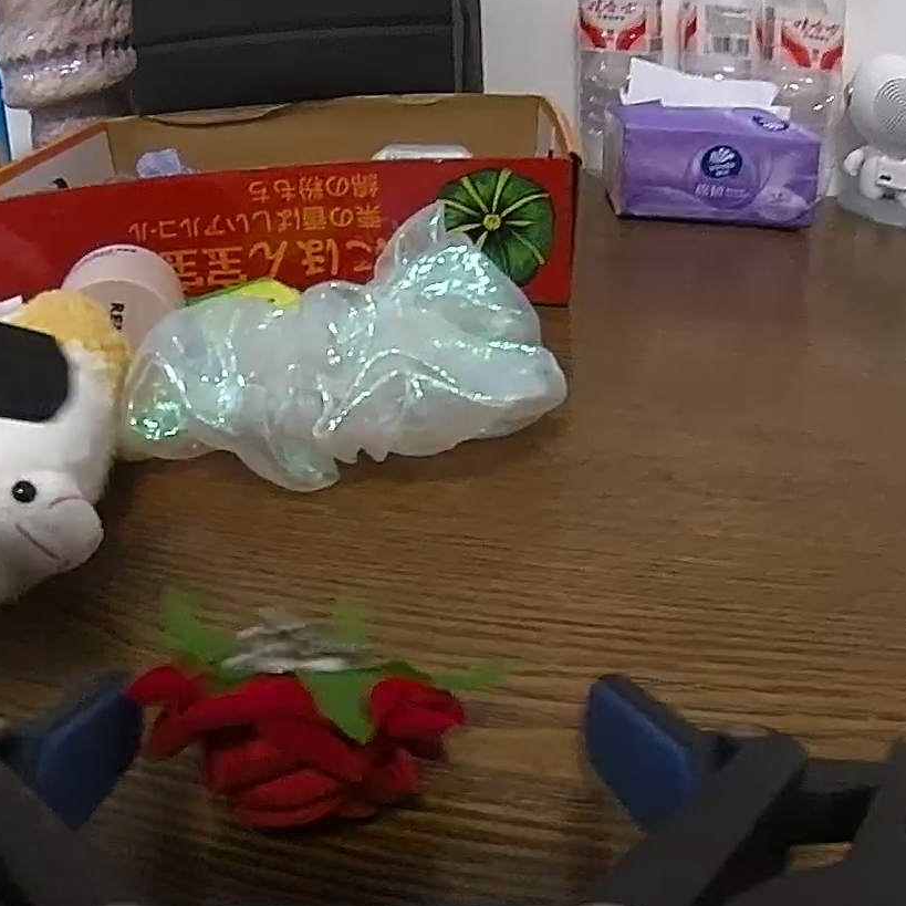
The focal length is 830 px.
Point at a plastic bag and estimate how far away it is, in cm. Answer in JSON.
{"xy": [429, 357], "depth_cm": 23.1}
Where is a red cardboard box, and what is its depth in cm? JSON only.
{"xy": [294, 202], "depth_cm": 35.9}
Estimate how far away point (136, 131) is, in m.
0.562
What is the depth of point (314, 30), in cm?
52.4
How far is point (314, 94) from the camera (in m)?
0.552
